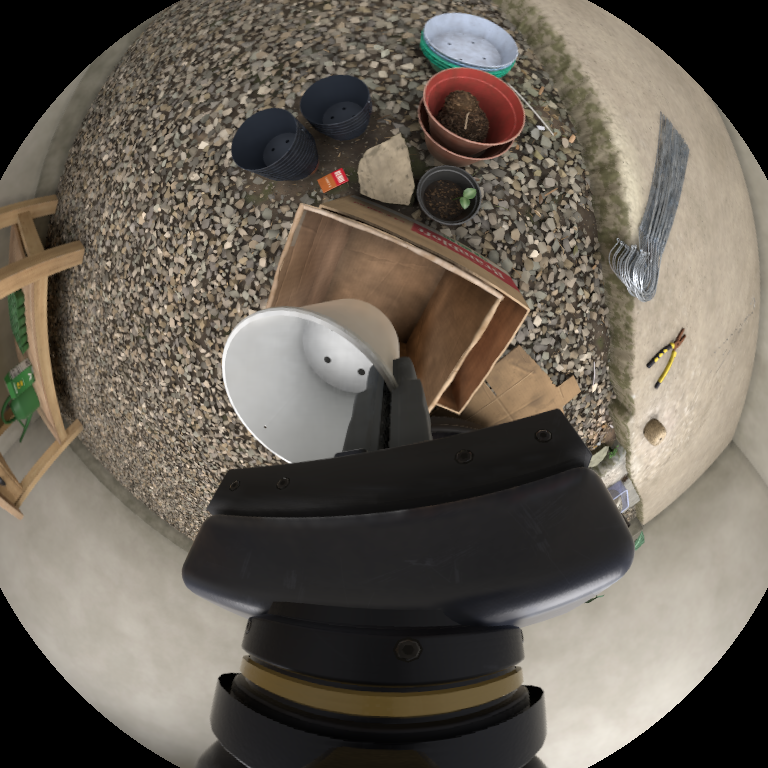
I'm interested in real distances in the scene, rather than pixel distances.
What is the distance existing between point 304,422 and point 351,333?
0.115 metres

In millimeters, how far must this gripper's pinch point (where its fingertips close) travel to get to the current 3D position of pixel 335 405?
84

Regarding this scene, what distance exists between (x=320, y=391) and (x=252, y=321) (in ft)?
0.368

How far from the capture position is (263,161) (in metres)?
0.295

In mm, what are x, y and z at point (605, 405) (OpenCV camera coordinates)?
(712, 69, 630)

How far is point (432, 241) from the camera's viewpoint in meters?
0.357

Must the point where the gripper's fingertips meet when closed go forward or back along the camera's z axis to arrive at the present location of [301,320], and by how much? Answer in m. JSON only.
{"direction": "forward", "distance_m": 0.037}

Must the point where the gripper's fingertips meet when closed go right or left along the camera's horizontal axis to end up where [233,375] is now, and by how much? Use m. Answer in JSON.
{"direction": "left", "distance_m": 0.105}

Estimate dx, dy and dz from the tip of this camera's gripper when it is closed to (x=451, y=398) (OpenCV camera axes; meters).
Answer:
(0.123, 0.033, 0.333)

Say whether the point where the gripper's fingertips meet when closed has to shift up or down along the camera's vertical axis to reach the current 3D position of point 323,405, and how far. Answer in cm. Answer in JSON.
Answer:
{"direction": "down", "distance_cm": 2.4}

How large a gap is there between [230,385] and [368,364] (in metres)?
0.108

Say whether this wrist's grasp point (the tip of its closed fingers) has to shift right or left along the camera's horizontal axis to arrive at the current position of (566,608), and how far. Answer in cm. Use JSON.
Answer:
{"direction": "right", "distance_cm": 3.3}

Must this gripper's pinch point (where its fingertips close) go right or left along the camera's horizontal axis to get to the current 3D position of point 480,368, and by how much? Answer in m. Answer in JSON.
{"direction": "right", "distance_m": 0.164}

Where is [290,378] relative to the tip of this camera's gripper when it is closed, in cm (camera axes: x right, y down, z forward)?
(-8.3, 0.1, 5.1)

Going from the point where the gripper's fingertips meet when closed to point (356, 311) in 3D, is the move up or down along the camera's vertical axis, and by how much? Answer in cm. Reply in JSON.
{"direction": "up", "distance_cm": 3.9}

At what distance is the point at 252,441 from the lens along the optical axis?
758mm

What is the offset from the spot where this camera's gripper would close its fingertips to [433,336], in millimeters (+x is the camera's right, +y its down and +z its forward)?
(68, -65, 225)

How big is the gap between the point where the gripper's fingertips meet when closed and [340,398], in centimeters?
8.5

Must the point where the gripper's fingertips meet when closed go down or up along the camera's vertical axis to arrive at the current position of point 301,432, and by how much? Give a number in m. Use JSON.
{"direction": "down", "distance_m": 0.044}

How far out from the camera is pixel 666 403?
498 mm
